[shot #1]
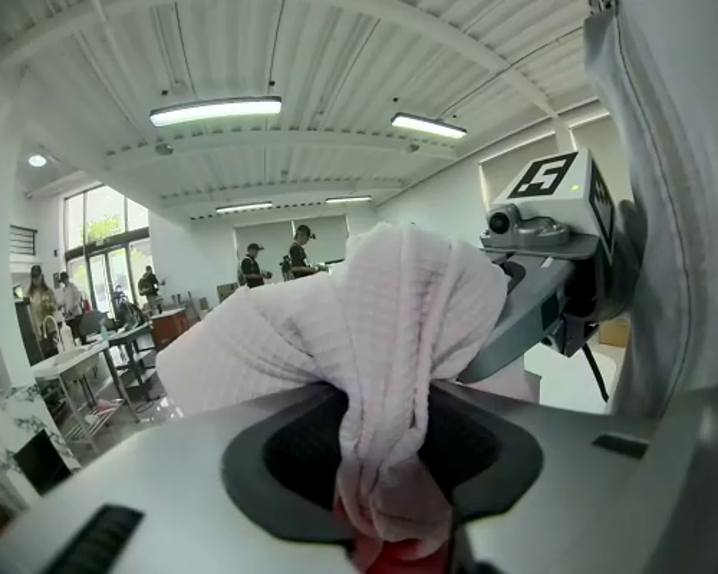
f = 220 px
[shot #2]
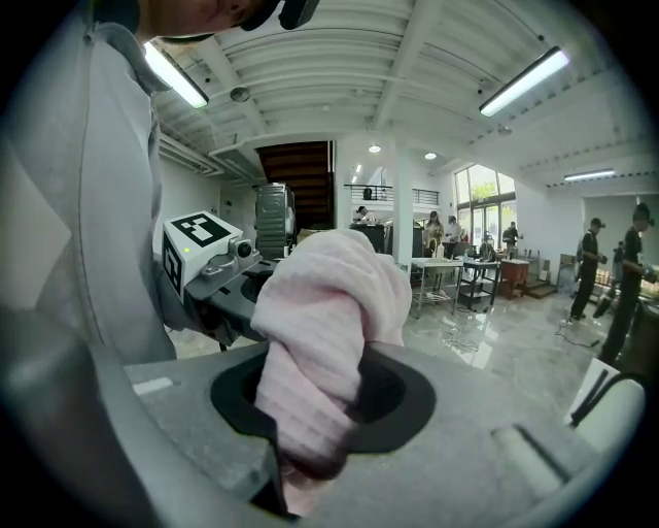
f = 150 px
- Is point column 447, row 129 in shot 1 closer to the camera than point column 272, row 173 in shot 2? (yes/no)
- yes
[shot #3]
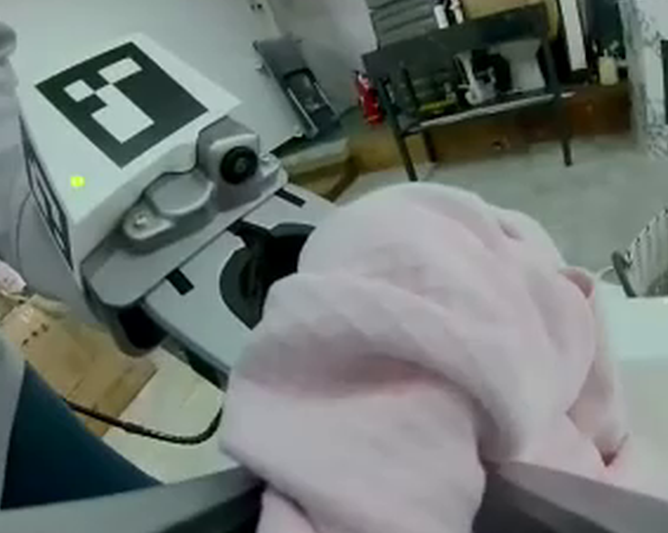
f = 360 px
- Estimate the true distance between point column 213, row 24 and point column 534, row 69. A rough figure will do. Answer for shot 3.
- 285 cm
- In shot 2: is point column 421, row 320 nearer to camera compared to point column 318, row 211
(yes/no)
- yes
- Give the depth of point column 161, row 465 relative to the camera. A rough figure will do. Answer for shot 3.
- 125 cm
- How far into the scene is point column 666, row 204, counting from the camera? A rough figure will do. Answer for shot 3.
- 106 cm
